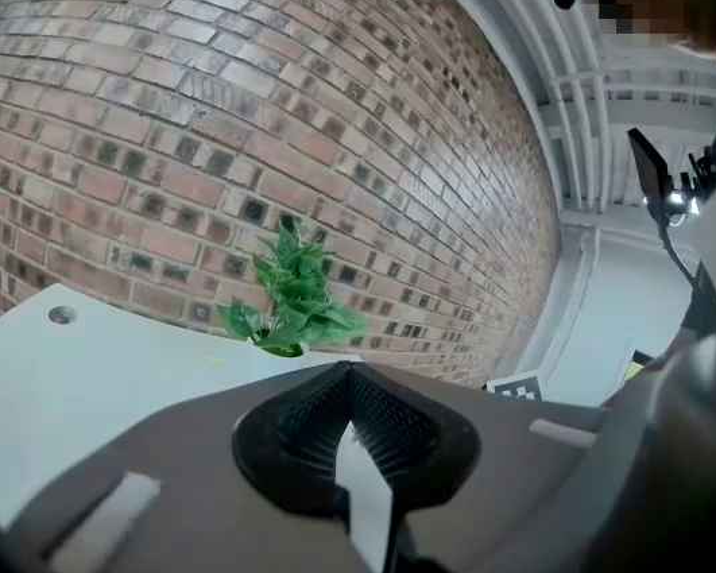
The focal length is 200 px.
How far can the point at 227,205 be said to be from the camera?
0.33 meters

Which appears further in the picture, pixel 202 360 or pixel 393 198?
pixel 393 198

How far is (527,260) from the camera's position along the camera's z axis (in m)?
1.29

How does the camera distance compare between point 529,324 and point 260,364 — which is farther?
point 529,324

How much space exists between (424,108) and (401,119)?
116 mm

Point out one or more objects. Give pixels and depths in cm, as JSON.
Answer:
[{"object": "potted green plant", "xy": [291, 298], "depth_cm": 30.8}]

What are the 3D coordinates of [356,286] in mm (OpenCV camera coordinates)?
(-4, 0, 551)

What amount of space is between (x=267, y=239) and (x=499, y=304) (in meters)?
1.36

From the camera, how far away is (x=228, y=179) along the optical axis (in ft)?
1.03

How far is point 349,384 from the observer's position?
10.4cm

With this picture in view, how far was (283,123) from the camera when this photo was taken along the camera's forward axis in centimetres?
32.4

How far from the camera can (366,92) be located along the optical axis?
1.235 ft

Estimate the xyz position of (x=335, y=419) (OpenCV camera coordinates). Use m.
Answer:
(-0.011, 0.069, 0.095)

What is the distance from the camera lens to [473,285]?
0.90m

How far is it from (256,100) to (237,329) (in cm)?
44.1

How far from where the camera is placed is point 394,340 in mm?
711

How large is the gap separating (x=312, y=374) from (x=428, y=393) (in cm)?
5.5
